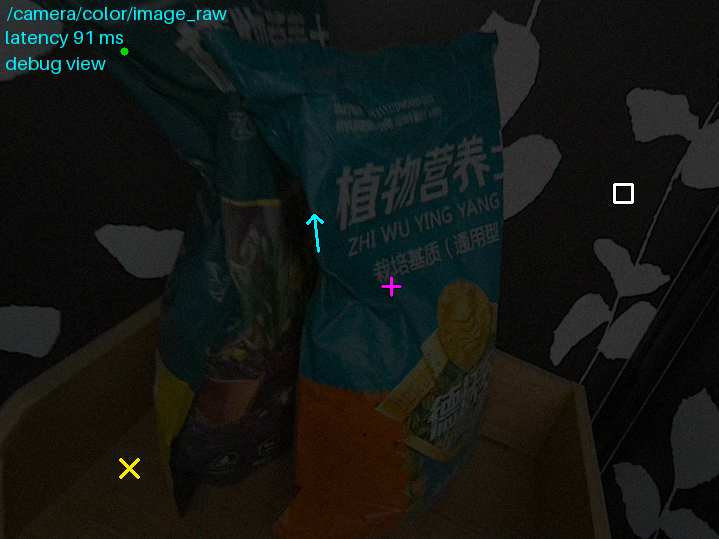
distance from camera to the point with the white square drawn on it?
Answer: About 516 mm
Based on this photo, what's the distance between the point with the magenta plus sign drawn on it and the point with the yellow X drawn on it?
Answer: About 201 mm
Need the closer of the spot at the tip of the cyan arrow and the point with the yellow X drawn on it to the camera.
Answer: The spot at the tip of the cyan arrow
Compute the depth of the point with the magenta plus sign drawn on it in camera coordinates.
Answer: About 294 mm
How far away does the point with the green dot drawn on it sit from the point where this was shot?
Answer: About 242 mm
